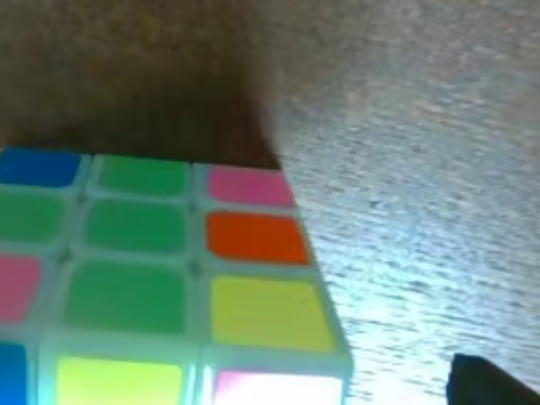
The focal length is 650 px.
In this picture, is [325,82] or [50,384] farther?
[325,82]

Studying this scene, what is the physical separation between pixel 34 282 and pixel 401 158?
77mm

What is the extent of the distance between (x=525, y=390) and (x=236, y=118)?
6.4cm

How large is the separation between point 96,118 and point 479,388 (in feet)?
0.252

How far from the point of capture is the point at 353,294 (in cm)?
14.4

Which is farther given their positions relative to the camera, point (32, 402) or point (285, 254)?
point (285, 254)

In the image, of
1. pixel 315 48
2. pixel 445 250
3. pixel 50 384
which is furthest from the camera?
pixel 445 250

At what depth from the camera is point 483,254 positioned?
0.471 feet

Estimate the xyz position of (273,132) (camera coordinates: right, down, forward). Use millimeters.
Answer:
(0, -13, 125)

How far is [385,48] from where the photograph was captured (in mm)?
121

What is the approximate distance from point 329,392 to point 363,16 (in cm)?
6.8

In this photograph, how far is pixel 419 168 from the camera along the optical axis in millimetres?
133

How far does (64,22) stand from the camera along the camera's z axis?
4.35 inches

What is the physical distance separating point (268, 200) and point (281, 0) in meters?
0.035

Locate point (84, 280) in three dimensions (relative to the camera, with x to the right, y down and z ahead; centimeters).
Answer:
(-2.4, 1.0, 8.3)

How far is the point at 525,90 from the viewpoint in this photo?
0.128 m

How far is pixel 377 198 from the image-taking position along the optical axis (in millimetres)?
134

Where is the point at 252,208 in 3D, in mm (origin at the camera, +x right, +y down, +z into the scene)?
(-3, 1, 109)

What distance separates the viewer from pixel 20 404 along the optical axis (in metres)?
0.074

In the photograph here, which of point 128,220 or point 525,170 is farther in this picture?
point 525,170

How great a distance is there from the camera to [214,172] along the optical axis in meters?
0.120

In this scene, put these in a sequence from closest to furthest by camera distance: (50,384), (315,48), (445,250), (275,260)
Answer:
(50,384) → (275,260) → (315,48) → (445,250)
